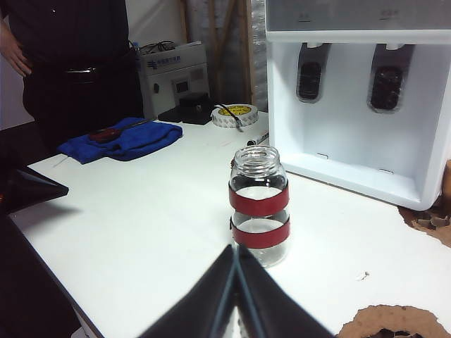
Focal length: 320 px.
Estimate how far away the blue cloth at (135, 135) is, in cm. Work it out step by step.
True span ≈ 22.0 cm
Edges: (72, 157), (172, 124)
Apparent span = √((172 - 72)² + (157 - 124)²) = 105 px
Depth = focal length × true span / apparent span = 320 × 22.0 / 105 = 67.0 cm
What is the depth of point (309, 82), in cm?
44.7
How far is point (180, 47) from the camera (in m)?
2.03
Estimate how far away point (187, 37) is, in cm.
252.0
